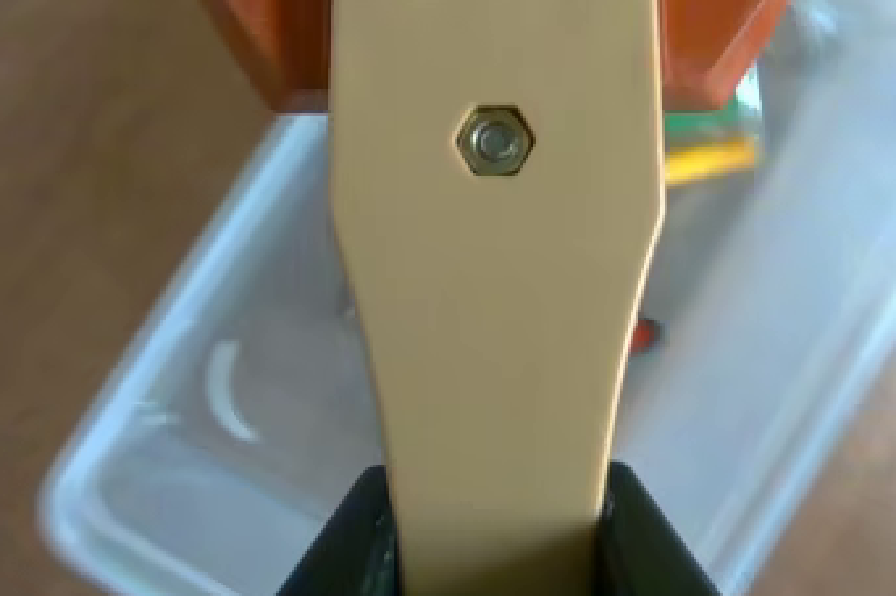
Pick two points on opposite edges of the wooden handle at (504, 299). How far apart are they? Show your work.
True span ~ 2.6 cm
Edge pixels: (356, 299), (637, 299)
Span in pixels = 637 - 356 = 281 px
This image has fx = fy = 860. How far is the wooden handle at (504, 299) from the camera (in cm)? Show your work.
Distance = focal length * true span / span in pixels = 860 * 2.6 / 281 = 8.0 cm
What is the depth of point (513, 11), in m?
0.08
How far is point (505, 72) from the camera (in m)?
0.08
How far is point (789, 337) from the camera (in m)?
0.37
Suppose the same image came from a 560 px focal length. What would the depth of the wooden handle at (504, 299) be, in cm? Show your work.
Distance = focal length * true span / span in pixels = 560 * 2.6 / 281 = 5.2 cm
